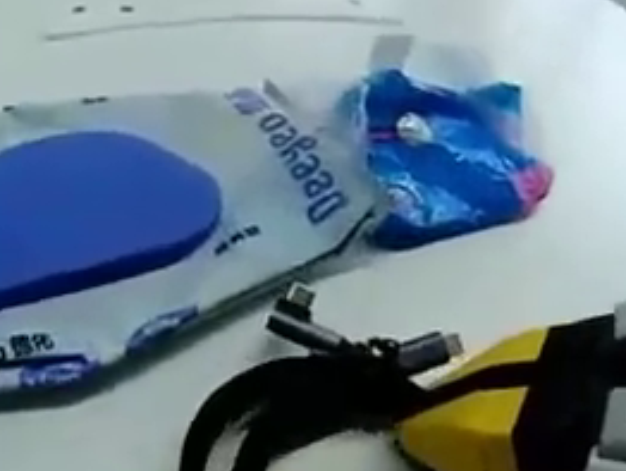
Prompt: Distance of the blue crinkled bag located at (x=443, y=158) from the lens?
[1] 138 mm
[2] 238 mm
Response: [2] 238 mm

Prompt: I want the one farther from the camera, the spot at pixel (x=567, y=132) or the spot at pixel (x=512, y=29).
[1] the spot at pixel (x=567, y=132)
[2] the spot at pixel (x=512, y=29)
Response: [2] the spot at pixel (x=512, y=29)

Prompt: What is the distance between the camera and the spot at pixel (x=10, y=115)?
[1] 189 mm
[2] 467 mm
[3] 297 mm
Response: [1] 189 mm

